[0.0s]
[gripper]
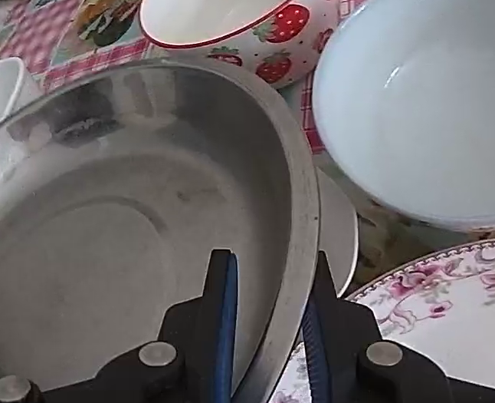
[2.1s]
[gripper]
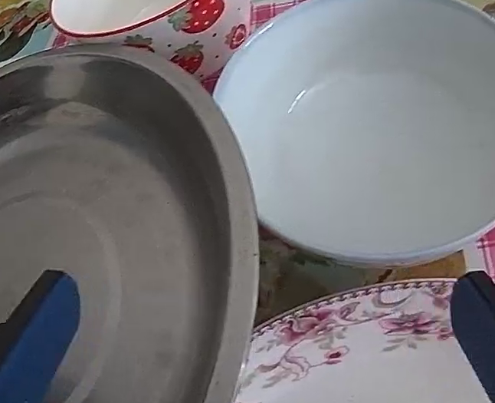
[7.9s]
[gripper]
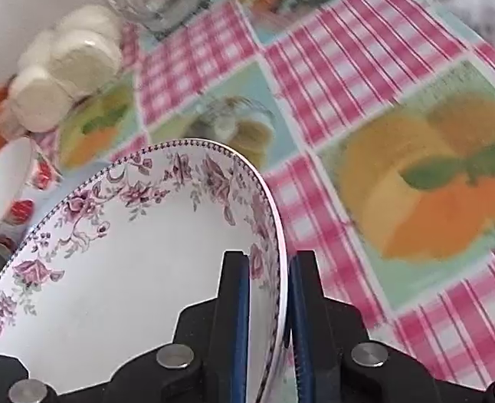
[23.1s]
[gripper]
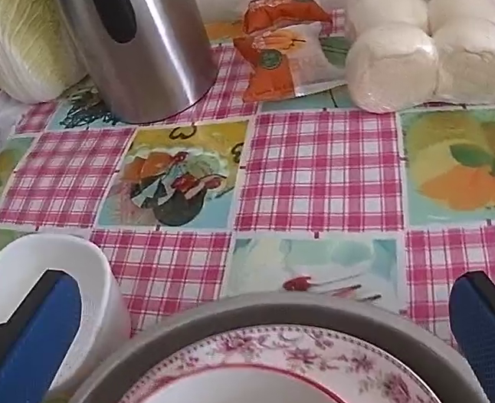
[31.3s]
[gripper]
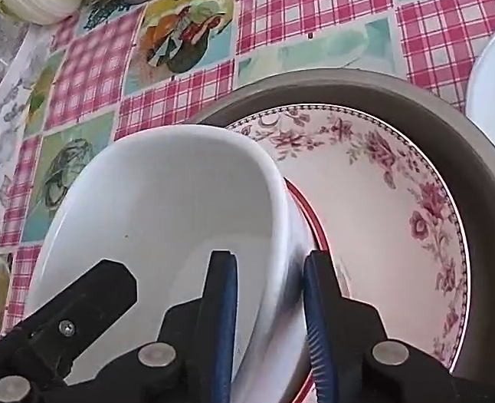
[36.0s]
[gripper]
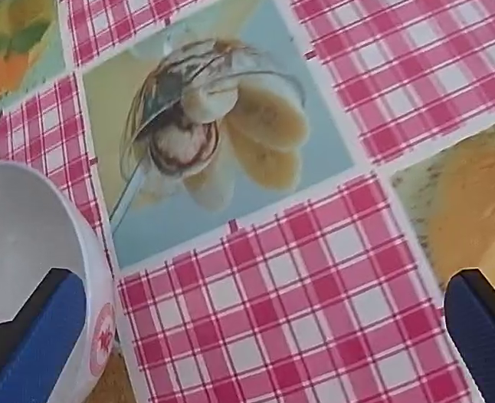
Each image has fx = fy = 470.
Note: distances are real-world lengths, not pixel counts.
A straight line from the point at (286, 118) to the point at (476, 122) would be 0.081 m long.
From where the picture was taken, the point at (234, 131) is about 0.207 m away.
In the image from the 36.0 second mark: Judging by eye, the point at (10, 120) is 0.258 m from the camera.
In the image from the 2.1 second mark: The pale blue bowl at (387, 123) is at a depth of 0.172 m.
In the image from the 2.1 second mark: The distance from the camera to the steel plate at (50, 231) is 0.190 m.
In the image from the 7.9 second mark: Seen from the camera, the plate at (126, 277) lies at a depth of 0.197 m.
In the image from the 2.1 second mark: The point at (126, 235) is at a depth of 0.176 m.
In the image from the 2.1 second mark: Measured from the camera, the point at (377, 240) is 0.149 m away.
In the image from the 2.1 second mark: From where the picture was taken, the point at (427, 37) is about 0.166 m away.
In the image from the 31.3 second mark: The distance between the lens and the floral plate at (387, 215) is 0.202 m.
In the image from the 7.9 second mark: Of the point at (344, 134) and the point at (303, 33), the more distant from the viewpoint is the point at (303, 33).
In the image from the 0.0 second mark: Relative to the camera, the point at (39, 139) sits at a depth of 0.218 m.
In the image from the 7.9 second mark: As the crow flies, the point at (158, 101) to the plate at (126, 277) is 0.252 m.
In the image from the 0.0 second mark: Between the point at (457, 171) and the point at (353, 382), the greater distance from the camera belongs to the point at (457, 171).
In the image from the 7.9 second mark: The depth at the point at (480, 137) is 0.232 m.
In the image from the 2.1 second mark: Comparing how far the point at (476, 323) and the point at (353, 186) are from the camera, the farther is the point at (353, 186).
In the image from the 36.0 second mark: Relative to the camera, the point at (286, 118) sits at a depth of 0.201 m.
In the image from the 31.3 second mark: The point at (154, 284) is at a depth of 0.182 m.
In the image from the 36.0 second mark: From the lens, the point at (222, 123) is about 0.210 m away.
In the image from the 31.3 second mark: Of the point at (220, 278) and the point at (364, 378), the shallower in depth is the point at (364, 378).
